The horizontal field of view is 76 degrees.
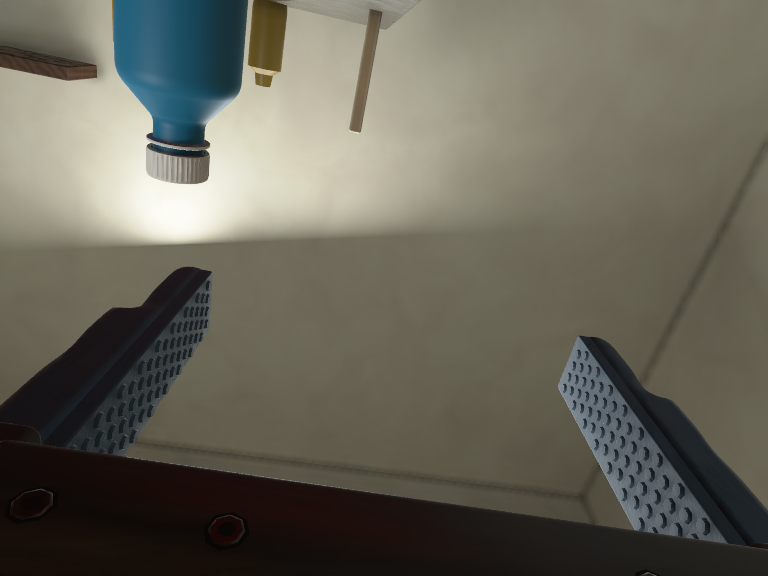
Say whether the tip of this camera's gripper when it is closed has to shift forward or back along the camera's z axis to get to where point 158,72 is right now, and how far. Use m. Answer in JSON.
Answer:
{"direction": "forward", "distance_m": 0.059}

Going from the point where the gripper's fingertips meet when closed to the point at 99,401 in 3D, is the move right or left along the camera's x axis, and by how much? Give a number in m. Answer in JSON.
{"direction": "left", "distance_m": 0.053}

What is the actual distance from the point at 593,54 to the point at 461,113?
58.4 cm

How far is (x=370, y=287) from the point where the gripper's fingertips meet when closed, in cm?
233.5

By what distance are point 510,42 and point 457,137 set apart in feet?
1.388

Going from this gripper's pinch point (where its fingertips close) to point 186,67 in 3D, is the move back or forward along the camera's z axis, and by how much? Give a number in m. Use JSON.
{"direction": "forward", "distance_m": 0.060}

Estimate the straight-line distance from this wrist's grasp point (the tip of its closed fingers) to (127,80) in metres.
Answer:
0.171

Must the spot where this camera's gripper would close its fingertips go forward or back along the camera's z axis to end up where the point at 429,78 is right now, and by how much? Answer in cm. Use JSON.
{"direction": "forward", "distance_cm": 192.3}

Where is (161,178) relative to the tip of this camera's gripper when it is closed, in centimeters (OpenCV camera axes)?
(-11.3, -6.7, 9.2)

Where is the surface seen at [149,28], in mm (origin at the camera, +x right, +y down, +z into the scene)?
(-97, -107, 204)

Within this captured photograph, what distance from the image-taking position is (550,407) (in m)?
2.865

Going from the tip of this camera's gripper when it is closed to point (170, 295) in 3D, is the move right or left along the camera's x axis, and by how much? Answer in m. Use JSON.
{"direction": "left", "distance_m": 0.057}

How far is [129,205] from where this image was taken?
2259mm

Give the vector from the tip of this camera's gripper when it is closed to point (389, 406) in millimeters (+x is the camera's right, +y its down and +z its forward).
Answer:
(28, 661, 2665)

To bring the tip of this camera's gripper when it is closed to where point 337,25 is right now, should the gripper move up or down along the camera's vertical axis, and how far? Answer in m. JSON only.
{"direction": "up", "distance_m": 1.062}

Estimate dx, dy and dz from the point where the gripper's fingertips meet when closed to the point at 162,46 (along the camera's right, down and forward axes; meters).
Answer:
(-0.096, -0.114, 0.055)

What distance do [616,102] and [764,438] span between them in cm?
152.4

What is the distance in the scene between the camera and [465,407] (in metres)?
2.841

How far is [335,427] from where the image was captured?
286.8 cm

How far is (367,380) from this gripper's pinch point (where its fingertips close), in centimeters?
263.0
